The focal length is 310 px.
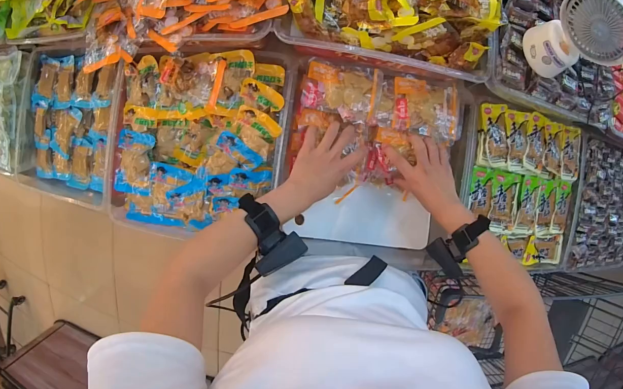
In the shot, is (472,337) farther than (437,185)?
Yes

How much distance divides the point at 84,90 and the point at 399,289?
25.71 inches

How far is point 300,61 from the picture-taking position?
0.441 metres

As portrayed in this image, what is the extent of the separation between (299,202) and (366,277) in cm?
13.2

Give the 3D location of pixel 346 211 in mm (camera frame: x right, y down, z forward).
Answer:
(62, 30, 553)

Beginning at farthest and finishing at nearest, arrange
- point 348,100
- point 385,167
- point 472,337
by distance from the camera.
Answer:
1. point 472,337
2. point 385,167
3. point 348,100

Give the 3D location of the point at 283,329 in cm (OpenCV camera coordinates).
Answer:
(-2.3, 10.9, 23.3)

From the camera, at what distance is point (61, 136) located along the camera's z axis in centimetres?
48.8

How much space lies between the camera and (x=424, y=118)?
441 mm

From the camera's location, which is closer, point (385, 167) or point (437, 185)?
point (437, 185)

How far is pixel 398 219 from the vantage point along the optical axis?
0.551 meters

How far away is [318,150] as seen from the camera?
0.451 m

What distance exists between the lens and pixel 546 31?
0.894 ft

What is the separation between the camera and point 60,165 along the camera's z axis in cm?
50.6

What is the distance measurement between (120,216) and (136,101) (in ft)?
0.651

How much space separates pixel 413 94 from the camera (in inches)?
16.84

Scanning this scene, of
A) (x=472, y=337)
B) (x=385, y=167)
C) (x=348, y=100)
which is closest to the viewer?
(x=348, y=100)

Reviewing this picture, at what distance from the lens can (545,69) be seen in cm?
30.3

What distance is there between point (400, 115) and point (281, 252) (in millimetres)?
261

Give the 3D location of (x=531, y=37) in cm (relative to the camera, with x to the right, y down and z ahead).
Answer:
(29.6, -20.2, 30.1)

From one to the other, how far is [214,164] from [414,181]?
30.8 centimetres

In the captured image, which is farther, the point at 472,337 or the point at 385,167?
the point at 472,337

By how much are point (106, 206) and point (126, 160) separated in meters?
0.092
